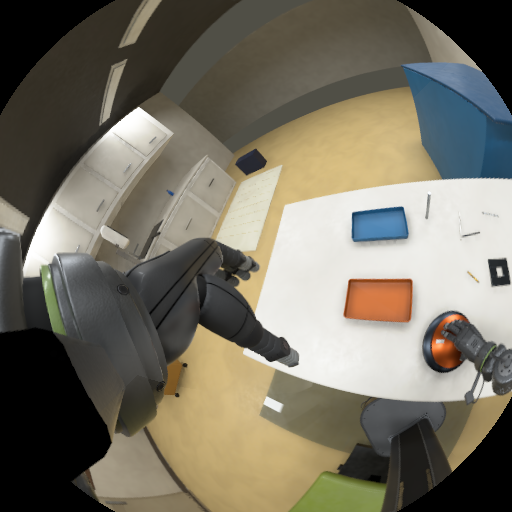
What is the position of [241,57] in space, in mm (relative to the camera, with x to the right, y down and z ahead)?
(-526, -7201, 3406)

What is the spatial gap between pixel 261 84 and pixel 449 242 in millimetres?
7739

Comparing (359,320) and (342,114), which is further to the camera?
(342,114)

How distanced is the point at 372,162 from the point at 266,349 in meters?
2.256

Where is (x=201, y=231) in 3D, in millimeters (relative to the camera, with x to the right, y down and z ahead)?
(-937, -421, 2911)

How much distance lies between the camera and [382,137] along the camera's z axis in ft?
5.012

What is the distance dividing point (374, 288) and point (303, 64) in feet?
24.144

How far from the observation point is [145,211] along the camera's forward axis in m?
3.067

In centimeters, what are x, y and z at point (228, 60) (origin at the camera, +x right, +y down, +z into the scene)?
(-102.6, -729.7, 355.8)

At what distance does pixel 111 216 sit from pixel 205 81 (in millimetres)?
7105

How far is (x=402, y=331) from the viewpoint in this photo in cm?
35.2

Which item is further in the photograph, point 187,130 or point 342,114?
point 187,130

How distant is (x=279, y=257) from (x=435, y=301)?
659 mm

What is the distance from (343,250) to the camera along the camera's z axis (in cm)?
60.7

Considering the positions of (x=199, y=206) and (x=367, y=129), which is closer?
(x=367, y=129)

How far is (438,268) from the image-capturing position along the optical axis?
1.099 feet

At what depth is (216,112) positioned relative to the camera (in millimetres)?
6061

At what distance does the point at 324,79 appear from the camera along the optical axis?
360.6 cm

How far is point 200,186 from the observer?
9.482ft

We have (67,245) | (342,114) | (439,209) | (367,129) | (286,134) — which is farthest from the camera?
(286,134)

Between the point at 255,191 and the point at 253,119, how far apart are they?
5976 millimetres

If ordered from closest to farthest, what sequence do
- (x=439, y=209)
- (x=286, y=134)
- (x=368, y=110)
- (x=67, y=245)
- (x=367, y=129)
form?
1. (x=439, y=209)
2. (x=67, y=245)
3. (x=367, y=129)
4. (x=368, y=110)
5. (x=286, y=134)

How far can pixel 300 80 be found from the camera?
3.943m
